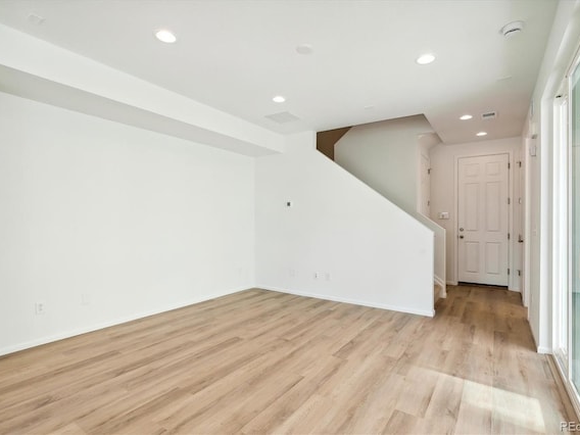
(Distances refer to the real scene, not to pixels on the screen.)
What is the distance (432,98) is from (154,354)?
4.30 metres

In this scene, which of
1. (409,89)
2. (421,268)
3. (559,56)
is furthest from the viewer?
(421,268)

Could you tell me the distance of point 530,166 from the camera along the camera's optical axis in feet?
12.7

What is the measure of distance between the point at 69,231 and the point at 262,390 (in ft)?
9.29

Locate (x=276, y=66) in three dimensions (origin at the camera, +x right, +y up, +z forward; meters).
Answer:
(-0.13, 1.51, 3.07)

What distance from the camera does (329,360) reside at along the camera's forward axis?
2.89 metres

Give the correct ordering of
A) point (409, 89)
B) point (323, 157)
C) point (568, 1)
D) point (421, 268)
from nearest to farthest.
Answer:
1. point (568, 1)
2. point (409, 89)
3. point (421, 268)
4. point (323, 157)

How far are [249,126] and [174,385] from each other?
3.71 meters

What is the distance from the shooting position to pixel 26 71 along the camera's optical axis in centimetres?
263

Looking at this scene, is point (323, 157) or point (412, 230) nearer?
point (412, 230)

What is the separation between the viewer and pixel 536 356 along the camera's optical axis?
2870 millimetres

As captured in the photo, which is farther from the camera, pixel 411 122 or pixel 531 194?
pixel 411 122

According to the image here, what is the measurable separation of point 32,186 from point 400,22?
3.86 metres

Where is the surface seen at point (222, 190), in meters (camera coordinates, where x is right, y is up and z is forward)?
(-1.19, 0.48, 5.41)

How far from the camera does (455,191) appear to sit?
6.09 metres

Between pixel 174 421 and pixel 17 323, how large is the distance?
2290mm

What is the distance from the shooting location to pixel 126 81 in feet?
10.8

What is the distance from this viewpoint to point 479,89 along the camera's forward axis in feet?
11.4

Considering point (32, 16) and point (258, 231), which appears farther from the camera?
point (258, 231)

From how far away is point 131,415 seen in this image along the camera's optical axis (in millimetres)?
2115

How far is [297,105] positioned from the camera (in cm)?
412

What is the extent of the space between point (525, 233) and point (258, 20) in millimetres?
4429

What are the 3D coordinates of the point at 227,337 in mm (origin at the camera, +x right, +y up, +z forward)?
(-710, -1366, 3493)
